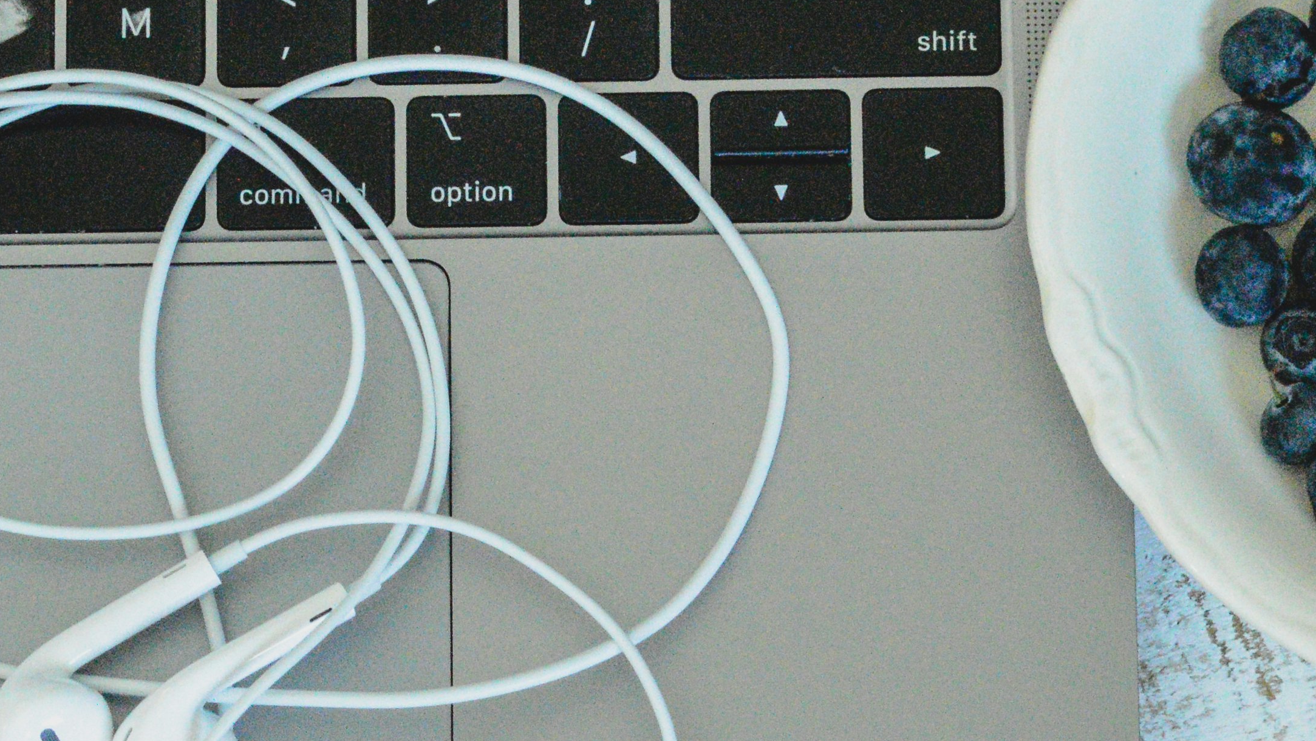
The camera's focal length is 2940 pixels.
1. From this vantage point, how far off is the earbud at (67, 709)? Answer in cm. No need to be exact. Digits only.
36
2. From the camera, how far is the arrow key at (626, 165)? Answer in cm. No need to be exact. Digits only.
37
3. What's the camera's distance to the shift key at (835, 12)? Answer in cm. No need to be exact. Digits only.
37
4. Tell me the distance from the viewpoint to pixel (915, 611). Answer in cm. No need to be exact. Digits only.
37
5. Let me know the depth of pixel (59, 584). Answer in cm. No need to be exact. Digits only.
37
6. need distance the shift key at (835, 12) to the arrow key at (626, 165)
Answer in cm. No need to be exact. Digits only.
3
